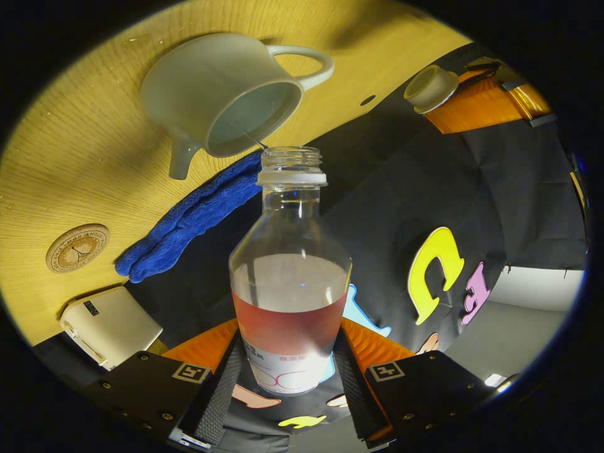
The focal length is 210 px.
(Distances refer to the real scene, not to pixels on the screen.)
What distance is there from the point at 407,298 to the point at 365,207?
1.119 feet

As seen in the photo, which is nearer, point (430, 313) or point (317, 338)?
point (317, 338)

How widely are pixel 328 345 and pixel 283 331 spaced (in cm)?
4.0

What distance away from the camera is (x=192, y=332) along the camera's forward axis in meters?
0.370

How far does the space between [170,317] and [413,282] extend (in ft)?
2.214

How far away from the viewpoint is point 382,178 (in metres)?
0.534

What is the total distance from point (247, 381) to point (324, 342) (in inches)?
20.29

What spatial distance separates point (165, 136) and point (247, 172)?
0.178 meters

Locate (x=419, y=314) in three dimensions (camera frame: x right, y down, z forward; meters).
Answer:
(0.406, 0.329, 0.536)

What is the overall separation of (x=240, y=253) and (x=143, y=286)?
0.467m

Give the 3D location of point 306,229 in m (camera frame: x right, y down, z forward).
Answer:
(0.002, 0.002, 0.092)

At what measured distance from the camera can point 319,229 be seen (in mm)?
96

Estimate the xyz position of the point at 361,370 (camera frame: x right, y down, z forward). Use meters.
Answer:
(0.030, 0.077, 0.070)

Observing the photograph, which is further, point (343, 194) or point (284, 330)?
point (343, 194)

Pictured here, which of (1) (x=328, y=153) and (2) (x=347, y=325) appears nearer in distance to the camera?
(2) (x=347, y=325)

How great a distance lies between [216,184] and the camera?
0.293 meters

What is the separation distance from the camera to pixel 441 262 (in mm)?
566

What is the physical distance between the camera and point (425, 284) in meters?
0.540

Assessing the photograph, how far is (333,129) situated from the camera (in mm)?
524

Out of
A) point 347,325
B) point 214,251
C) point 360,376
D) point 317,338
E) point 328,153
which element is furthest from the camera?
point 328,153

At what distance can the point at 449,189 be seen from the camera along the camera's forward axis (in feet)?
2.008

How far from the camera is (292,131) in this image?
1.216ft

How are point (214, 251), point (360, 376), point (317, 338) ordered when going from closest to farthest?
point (360, 376), point (317, 338), point (214, 251)
